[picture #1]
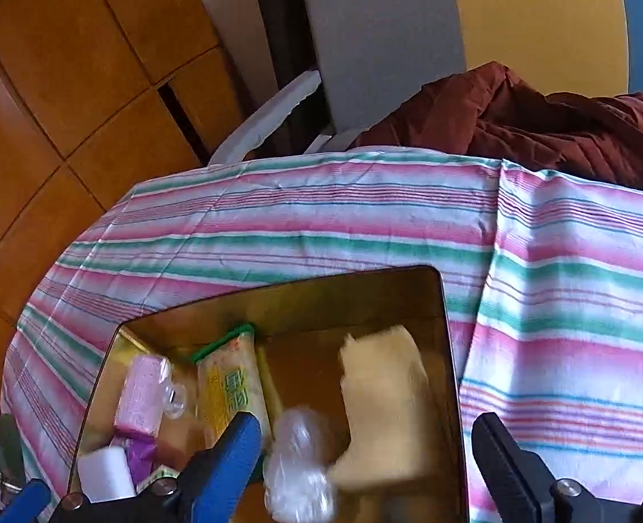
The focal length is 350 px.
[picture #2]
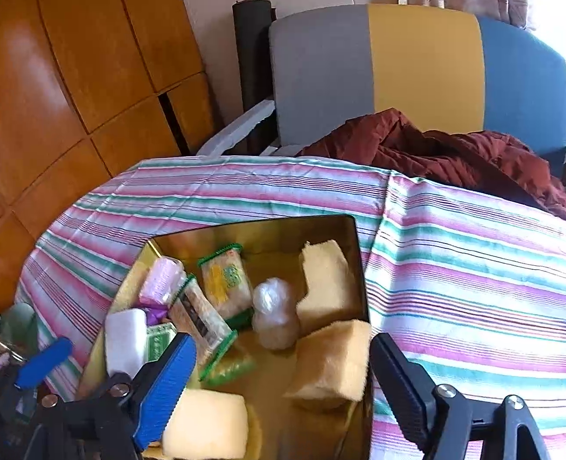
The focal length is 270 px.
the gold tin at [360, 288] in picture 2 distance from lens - 22 centimetres
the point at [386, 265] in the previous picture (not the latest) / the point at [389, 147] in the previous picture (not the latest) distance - 22 centimetres
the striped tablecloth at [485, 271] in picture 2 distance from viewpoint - 25 centimetres
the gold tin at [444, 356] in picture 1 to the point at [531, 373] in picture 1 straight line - 7 centimetres
